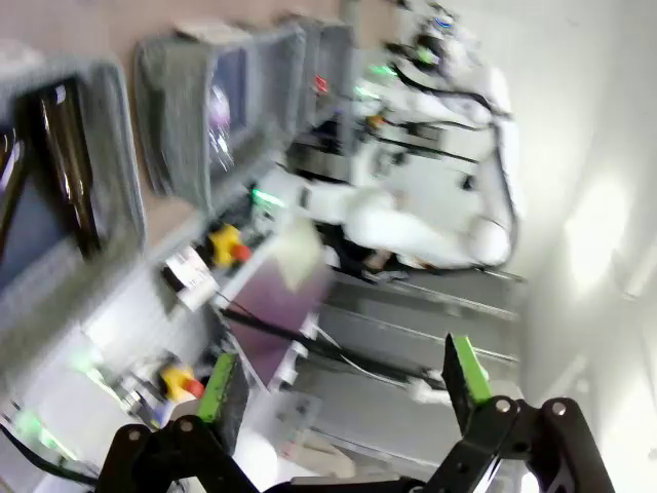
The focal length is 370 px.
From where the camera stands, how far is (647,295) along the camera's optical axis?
4.897 ft

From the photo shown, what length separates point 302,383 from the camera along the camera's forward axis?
3089 millimetres

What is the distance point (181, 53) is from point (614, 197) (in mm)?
2770

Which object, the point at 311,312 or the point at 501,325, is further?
the point at 501,325

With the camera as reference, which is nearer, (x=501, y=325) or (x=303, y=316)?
(x=303, y=316)

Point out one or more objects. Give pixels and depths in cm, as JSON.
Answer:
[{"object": "brown bottle", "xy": [67, 154], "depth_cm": 27.4}]

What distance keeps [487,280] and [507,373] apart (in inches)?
42.88

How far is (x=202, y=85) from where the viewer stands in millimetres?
343

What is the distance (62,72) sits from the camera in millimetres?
220

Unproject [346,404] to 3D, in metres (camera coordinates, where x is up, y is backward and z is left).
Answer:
(-1.277, -2.956, -0.154)

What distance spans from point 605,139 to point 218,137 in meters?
2.970

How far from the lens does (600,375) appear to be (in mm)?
1796

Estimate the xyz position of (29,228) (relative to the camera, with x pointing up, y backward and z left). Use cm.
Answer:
(2.4, -29.1, 30.4)

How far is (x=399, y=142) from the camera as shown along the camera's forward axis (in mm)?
2613

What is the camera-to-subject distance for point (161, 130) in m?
0.387

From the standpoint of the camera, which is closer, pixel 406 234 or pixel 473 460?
pixel 473 460

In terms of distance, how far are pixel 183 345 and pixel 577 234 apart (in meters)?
3.004

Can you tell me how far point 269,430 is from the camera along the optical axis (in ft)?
3.832
